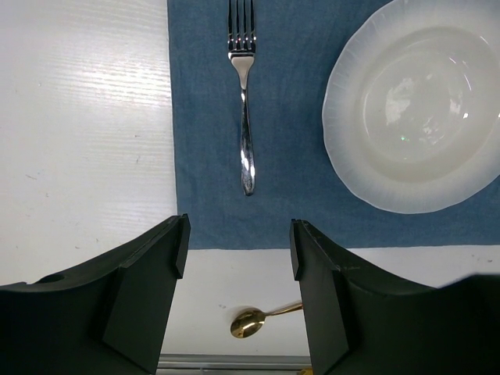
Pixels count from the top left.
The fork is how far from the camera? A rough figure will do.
11in.

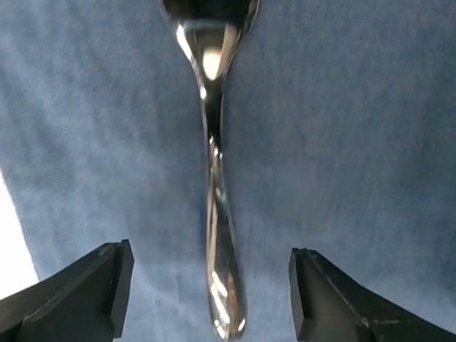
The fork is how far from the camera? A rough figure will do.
5in.

